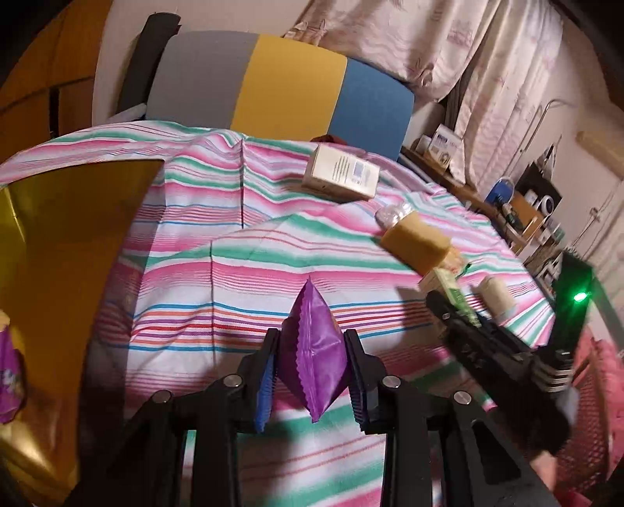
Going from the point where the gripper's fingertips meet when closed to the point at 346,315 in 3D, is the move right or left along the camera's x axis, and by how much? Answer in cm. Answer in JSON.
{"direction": "right", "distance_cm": 3.0}

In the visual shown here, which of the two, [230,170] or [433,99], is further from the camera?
[433,99]

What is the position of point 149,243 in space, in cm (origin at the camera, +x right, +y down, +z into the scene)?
(-13.3, -2.4, 16.5)

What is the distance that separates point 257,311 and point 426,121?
1.553m

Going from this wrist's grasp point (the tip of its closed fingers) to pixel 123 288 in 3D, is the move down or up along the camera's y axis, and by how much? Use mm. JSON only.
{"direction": "up", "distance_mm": 26}

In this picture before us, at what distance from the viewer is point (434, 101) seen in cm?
92.6

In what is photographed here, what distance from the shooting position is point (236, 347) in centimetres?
13.8

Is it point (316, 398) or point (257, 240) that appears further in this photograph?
point (257, 240)

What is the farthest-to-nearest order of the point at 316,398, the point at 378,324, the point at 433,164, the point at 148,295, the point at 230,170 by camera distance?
the point at 433,164
the point at 230,170
the point at 378,324
the point at 148,295
the point at 316,398

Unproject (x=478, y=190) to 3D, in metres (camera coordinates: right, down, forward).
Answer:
(1.110, -0.543, 1.220)

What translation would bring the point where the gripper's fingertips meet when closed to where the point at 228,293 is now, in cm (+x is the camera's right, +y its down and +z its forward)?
(-5.6, -2.1, 2.9)

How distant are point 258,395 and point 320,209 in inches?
9.01

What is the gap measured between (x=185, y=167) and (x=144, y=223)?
15.7 centimetres

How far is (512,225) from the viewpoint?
1.310m

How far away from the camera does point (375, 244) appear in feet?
0.948

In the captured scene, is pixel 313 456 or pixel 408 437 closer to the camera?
pixel 408 437

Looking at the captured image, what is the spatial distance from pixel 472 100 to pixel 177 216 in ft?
5.014

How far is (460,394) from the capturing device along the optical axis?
6.3 cm

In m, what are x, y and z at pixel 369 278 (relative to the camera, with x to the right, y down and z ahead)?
(0.060, 0.006, 0.233)

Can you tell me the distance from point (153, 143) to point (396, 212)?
0.427m

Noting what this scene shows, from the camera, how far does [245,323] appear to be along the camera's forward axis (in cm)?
15.2

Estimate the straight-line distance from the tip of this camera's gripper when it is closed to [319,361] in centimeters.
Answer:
3.9

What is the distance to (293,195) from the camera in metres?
0.308

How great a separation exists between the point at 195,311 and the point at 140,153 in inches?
12.80

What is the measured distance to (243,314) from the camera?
0.511 ft

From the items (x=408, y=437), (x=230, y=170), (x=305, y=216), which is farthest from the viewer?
(x=230, y=170)

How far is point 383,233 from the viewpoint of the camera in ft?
1.039
